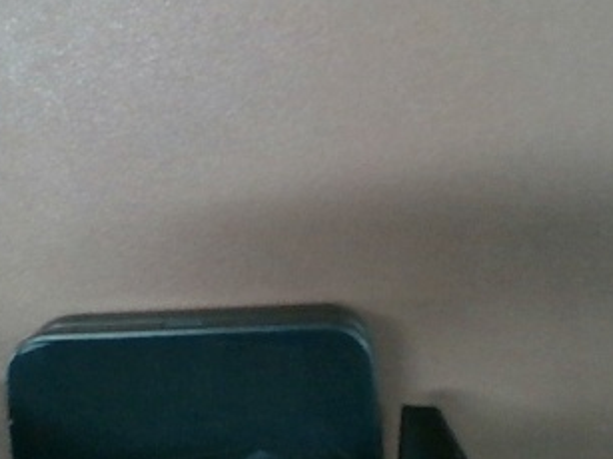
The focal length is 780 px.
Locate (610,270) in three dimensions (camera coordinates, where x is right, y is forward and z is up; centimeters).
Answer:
(6.0, 16.3, -0.8)

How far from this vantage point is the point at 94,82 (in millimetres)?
159

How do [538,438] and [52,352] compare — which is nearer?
[52,352]

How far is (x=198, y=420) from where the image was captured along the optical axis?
0.15m

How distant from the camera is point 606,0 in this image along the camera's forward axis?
0.15m

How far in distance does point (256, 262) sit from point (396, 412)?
0.04 m

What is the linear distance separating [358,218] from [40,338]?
0.222 feet

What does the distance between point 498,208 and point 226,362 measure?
6.3 cm

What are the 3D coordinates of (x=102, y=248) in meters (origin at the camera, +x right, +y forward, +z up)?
(-0.044, 0.164, -0.004)

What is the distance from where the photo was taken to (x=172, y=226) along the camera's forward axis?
0.16 meters

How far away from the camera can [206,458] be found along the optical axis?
0.15 metres

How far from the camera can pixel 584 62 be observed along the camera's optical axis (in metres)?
0.16

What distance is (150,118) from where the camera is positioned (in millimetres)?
160

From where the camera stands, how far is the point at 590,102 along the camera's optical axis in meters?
0.16

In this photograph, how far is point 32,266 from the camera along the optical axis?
164 mm

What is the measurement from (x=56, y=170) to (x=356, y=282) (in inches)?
2.66

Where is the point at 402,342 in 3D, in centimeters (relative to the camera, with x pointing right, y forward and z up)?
(1.9, 16.6, -2.3)

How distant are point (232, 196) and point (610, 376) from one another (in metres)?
0.08
